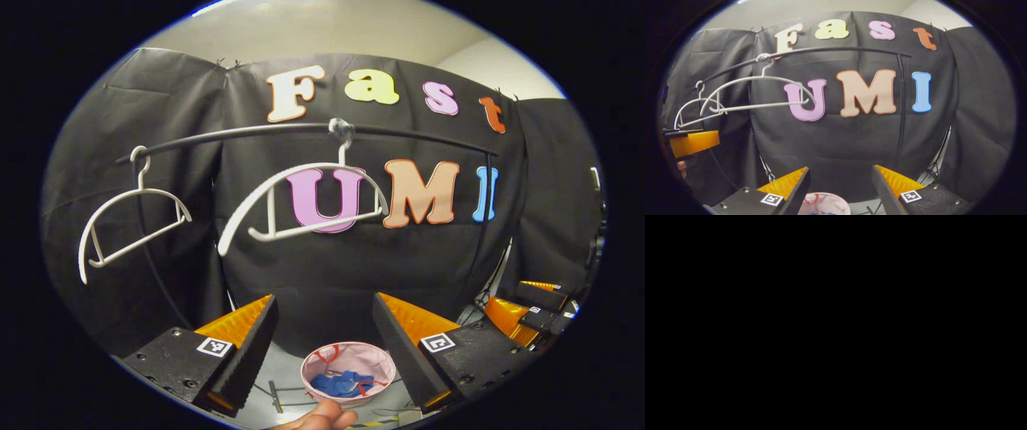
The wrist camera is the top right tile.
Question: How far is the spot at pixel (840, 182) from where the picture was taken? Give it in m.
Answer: Maybe 0.763 meters.

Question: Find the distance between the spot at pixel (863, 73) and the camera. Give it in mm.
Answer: About 682 millimeters from the camera.

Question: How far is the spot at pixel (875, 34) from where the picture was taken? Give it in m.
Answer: The depth is 0.666 meters.

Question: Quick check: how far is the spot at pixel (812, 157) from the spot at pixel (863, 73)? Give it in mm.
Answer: It comes to 725 millimeters.

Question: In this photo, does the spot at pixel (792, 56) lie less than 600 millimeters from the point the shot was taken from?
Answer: Nope

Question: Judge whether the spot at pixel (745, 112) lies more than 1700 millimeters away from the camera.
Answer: Nope

